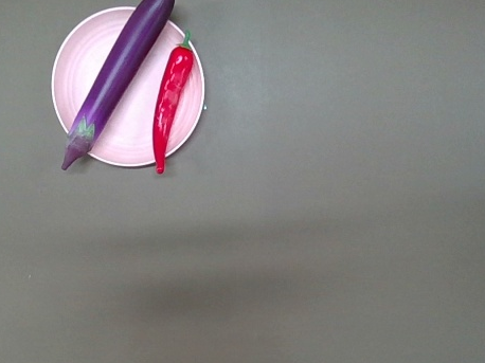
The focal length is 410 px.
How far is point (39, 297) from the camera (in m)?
0.605
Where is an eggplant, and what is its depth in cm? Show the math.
Location: (120, 72)
Opposite edges: (101, 68), (128, 84)
Size in the image = sqrt((128 - 101)^2 + (84 - 68)^2) = 31 px
True size: about 3.7 cm
Depth = focal length * true size / size in the image = 410 * 3.7 / 31 = 48.9 cm
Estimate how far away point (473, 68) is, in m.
0.527
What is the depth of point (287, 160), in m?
0.558
